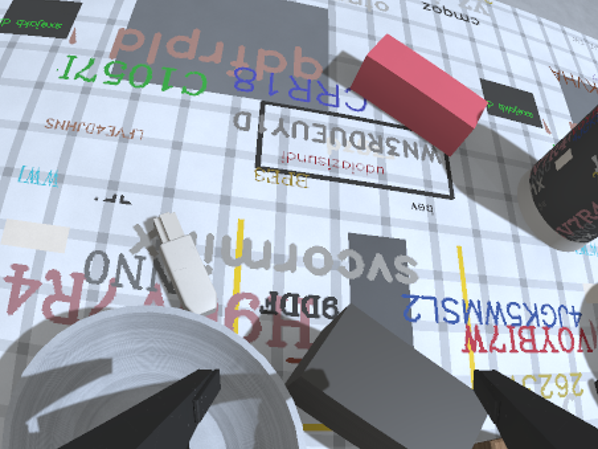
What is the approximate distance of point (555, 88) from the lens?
0.40 metres

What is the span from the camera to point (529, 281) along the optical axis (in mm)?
304

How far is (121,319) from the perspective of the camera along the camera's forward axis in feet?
0.67

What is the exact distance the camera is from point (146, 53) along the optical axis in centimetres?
31.1

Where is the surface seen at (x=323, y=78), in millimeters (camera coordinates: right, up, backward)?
(15, 96, -336)

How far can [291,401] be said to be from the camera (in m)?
0.20

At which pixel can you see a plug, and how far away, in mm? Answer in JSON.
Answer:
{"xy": [184, 266], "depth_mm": 245}

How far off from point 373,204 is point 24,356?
0.671 feet

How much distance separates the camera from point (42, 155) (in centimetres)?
26.4

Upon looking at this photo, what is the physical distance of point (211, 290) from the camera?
24.3cm

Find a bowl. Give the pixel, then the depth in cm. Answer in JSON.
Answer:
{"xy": [144, 360], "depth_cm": 22.0}

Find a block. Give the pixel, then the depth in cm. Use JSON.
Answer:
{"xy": [388, 399], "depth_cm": 20.4}

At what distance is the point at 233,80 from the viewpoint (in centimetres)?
31.8

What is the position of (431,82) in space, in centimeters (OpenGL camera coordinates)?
(8.2, 8.9, -31.3)
